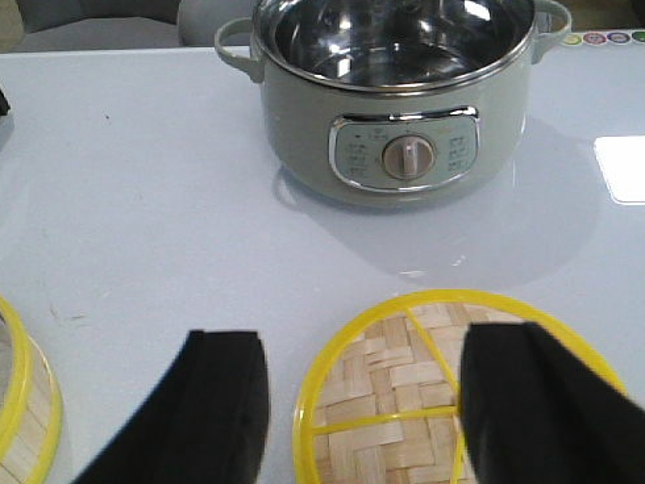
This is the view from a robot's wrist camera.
Question: More than 1100 millimeters between the camera and the surface at (80, 53)? Reply YES or NO.
Answer: NO

Question: More than 400 millimeters between the camera and the surface at (564, 50)? Reply YES or NO.
Answer: YES

Question: More than 400 millimeters between the camera and the surface at (462, 280)? Reply YES or NO.
Answer: YES

